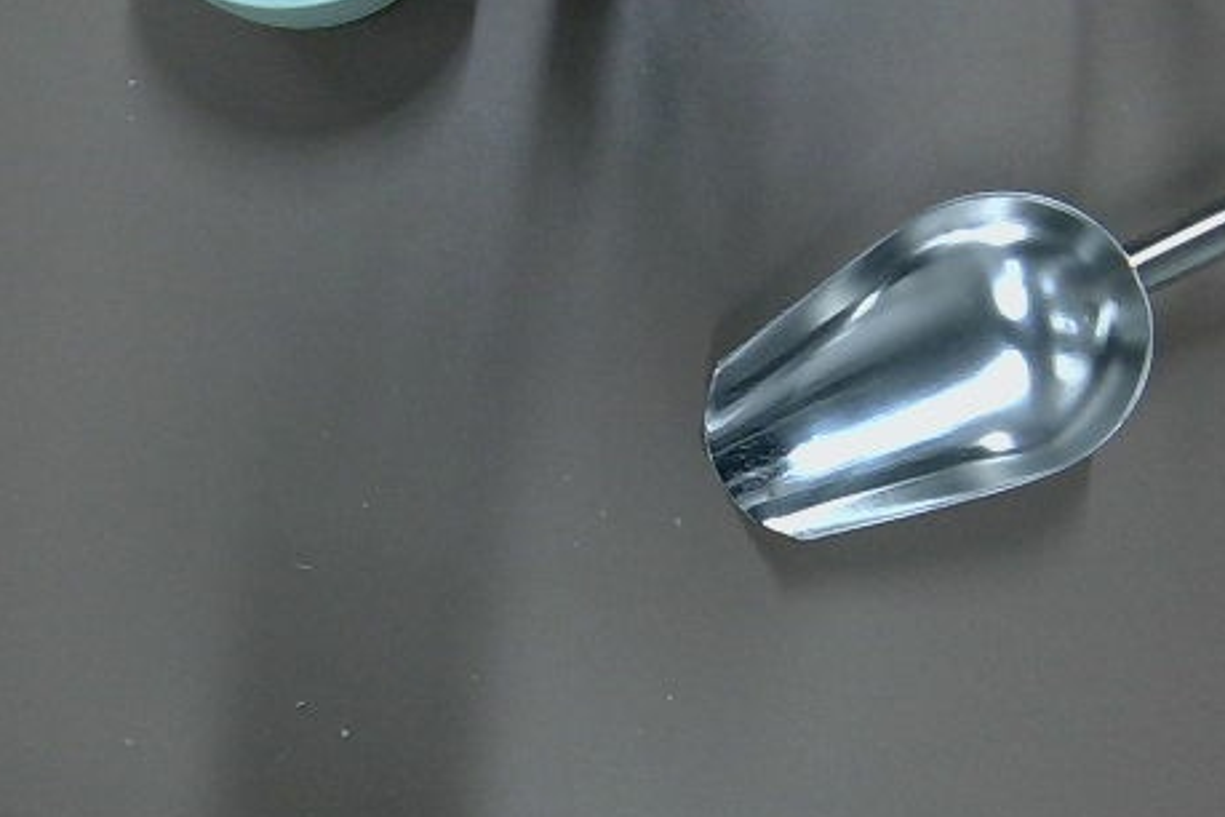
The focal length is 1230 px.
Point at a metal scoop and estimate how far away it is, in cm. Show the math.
Position in the image: (970, 359)
Edge pixels: (1007, 193), (1082, 457)
Size in pixels = √((1082 - 1007)² + (457 - 193)²) = 274 px
Real size ≈ 9.1 cm
Depth = focal length · real size / size in pixels = 1230 · 9.1 / 274 = 40.9 cm
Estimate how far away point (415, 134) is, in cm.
46.7
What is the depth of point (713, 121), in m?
0.461
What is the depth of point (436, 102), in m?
0.468
